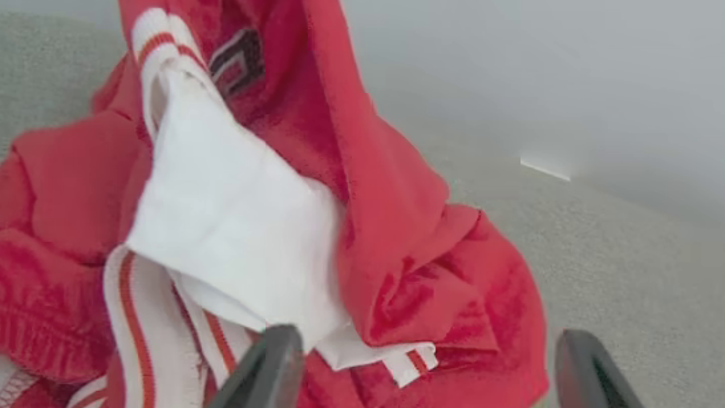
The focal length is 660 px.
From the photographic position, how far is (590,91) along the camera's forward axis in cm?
61.6

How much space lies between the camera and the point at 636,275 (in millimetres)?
397

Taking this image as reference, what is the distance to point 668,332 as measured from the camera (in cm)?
38.7

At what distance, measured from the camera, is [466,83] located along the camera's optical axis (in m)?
0.622

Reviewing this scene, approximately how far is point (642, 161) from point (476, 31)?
0.239 metres

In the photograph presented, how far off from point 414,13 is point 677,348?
34.8cm

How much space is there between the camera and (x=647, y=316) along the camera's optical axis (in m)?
0.386

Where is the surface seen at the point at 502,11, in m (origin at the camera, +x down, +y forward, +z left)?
(-0.160, 0.564, -0.118)

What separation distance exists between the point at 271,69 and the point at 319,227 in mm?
49

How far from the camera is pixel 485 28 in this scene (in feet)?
1.894

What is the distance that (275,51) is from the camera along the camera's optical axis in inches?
7.42

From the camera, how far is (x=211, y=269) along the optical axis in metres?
0.150

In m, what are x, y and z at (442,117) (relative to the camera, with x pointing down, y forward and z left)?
(-0.084, 0.655, -0.079)

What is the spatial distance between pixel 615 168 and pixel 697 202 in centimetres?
11.7

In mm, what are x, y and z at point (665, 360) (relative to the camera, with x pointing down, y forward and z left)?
(93, 368, -183)

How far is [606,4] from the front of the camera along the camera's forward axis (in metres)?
0.549
